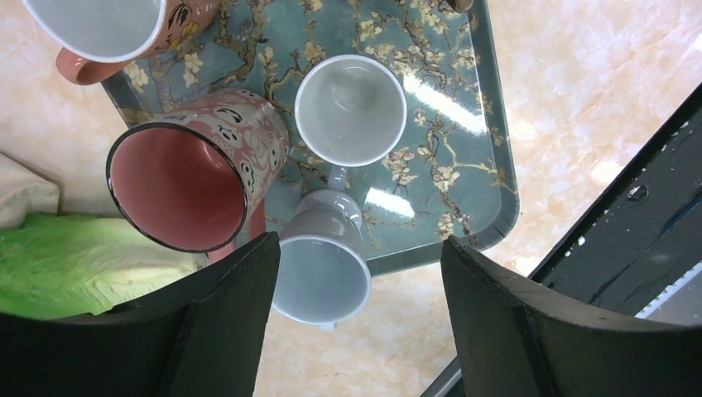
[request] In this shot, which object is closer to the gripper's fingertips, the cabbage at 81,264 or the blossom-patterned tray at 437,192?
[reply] blossom-patterned tray
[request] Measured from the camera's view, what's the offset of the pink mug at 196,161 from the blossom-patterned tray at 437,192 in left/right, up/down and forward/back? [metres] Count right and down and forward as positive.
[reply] (-0.208, -0.024, -0.043)
